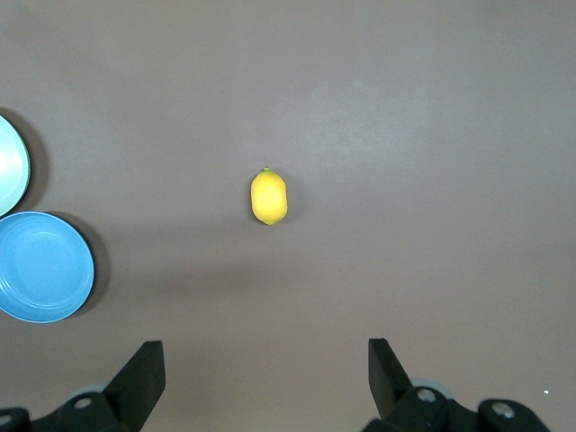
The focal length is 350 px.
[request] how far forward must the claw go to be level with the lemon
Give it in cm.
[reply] 38.9 cm.
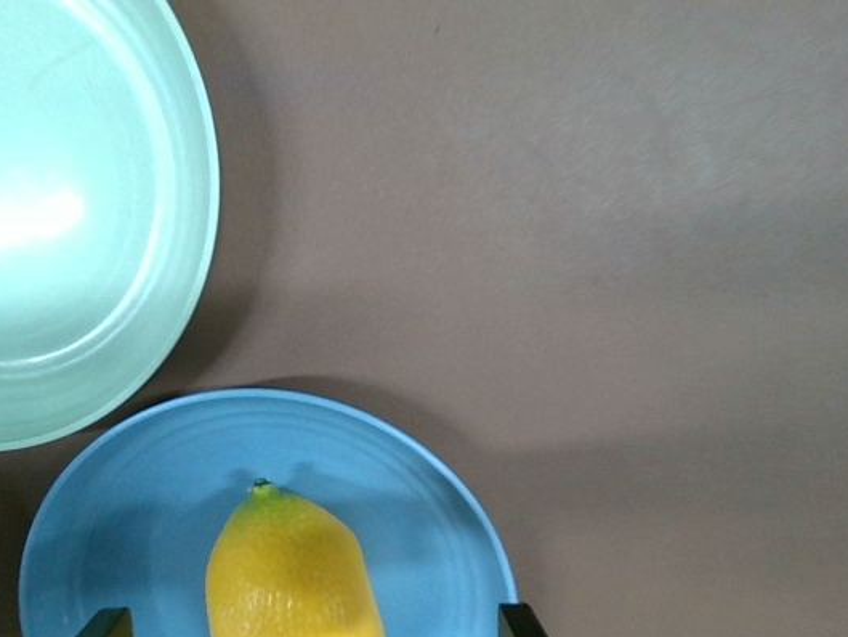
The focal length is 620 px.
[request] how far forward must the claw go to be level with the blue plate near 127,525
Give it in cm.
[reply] 9.0 cm.
